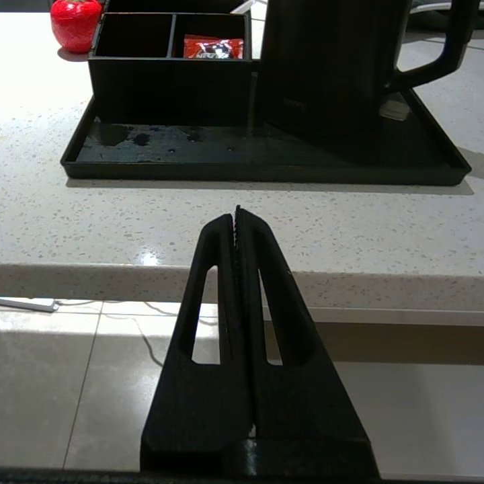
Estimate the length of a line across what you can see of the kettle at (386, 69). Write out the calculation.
Physical size ≈ 17.0 cm
Edge pixels: (259, 69), (456, 69)
Apparent size = 456 − 259 = 197 px
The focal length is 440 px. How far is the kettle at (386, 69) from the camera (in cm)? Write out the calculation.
Depth = focal length × physical size ÷ apparent size = 440 × 17.0 ÷ 197 = 38.0 cm
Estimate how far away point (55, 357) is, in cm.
111.3
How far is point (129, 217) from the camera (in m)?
0.330
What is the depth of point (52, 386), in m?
1.062
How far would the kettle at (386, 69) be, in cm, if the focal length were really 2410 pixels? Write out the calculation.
Depth = focal length × physical size ÷ apparent size = 2410 × 17.0 ÷ 197 = 208.0 cm
